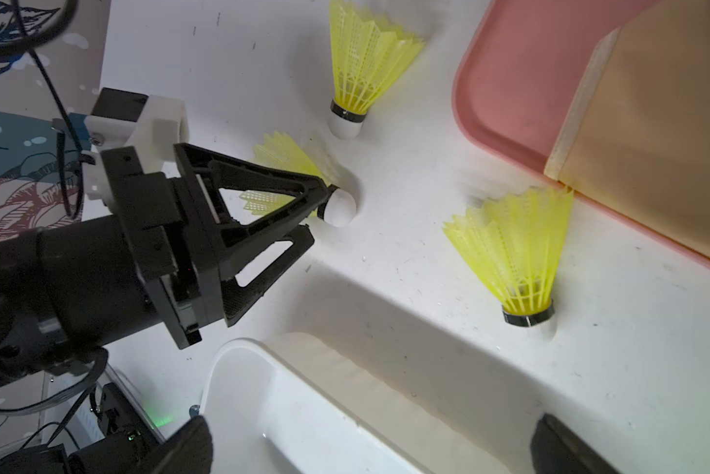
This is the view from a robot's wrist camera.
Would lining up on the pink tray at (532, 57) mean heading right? yep
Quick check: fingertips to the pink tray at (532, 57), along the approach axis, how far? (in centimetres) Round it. 15 centimetres
